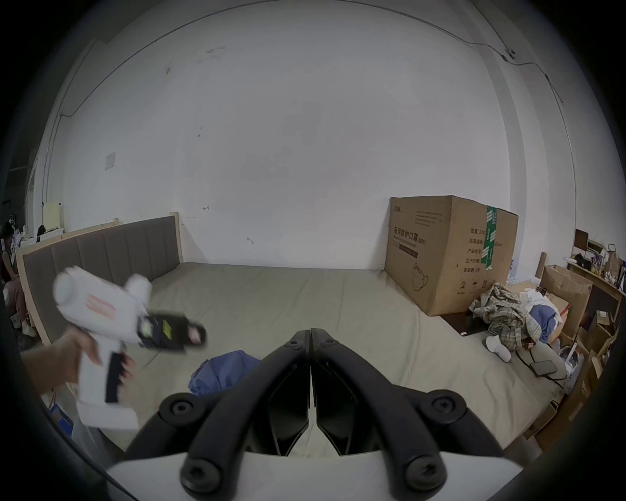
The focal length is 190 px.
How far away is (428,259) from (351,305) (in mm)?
392

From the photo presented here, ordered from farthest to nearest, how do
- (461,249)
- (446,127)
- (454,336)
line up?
1. (446,127)
2. (461,249)
3. (454,336)

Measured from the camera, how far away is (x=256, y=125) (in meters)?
0.990

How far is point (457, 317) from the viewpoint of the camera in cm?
60.6

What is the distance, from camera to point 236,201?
1121mm

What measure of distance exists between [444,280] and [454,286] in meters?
0.064

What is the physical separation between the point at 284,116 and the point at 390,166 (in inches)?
29.50

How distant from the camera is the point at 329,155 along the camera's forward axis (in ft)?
3.426

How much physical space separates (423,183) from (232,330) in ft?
4.440

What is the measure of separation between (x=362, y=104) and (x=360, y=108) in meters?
0.038

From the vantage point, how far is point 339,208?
113.2 cm

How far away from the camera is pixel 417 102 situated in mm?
901

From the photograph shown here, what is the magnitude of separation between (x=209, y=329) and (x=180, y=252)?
3.110 feet

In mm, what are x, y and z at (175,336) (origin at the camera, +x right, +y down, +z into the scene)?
(-178, 111, 180)

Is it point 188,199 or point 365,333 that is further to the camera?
point 188,199

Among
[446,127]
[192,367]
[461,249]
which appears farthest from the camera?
[446,127]

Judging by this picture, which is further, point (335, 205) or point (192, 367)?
point (335, 205)

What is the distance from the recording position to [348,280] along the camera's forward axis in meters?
1.010

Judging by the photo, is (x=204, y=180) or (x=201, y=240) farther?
(x=201, y=240)

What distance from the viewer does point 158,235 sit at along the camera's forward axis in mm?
911

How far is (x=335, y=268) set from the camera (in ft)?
3.986

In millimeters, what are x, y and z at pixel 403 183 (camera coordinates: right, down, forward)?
(595, -447, 1075)

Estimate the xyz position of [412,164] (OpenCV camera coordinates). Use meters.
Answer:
(0.662, -0.574, 1.036)
